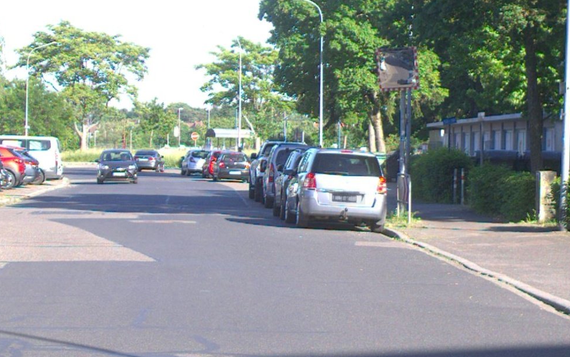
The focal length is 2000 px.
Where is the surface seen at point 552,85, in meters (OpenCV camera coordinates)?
(6.48, -2.23, 48.45)

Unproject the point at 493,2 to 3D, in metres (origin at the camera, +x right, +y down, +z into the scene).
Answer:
(4.80, -4.04, 46.11)

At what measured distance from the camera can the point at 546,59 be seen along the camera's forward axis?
47024 millimetres

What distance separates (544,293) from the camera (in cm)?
2306

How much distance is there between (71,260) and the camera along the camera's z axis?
26.1 m

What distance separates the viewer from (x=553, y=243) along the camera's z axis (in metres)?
33.6

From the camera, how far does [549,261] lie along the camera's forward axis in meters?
29.1

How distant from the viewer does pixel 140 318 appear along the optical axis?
58.9 ft

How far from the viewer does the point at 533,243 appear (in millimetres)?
33871

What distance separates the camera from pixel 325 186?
38891 mm

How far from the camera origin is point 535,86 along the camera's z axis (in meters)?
56.9

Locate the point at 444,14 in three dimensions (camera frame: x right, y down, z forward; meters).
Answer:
(3.75, -3.83, 47.06)

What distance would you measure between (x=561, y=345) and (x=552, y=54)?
105 feet
